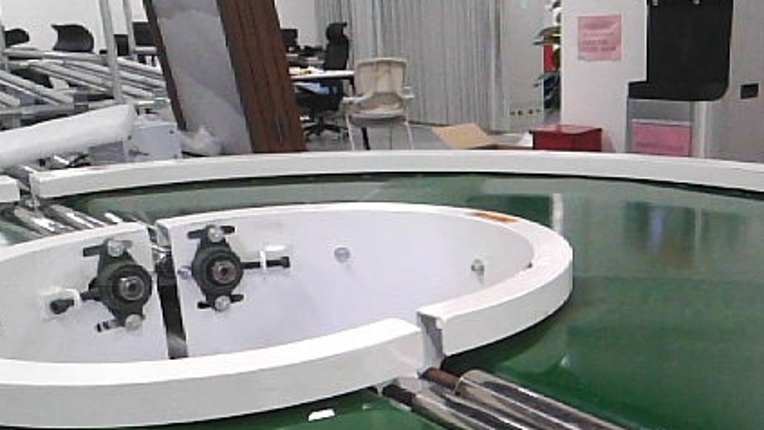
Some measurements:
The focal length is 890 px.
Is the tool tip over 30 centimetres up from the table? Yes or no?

no

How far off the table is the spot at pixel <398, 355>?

2.5 centimetres

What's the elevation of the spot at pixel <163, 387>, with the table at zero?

3.3 centimetres

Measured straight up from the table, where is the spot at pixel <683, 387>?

0.0 centimetres

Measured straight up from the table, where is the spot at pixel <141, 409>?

1.8 centimetres

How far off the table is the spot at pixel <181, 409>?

1.6 centimetres

